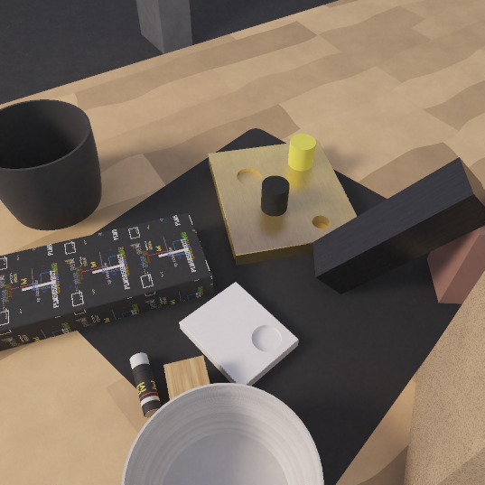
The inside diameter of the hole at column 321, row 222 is 1.8 cm.
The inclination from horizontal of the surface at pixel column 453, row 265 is 90 deg.
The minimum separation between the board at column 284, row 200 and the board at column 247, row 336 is 2.7 cm.
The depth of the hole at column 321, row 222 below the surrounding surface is 1.1 cm.
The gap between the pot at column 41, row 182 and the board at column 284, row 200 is 12.0 cm.
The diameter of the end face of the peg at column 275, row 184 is 2.8 cm.
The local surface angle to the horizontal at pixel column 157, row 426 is 85 deg.
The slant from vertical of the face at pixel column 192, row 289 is 0 deg.
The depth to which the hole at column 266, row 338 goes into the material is 0.4 cm.
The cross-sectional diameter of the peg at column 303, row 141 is 2.8 cm.
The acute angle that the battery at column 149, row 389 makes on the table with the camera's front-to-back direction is 21 deg.
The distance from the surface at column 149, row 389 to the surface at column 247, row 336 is 9.1 cm.
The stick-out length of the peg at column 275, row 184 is 3.1 cm.
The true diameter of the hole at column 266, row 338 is 2.6 cm.
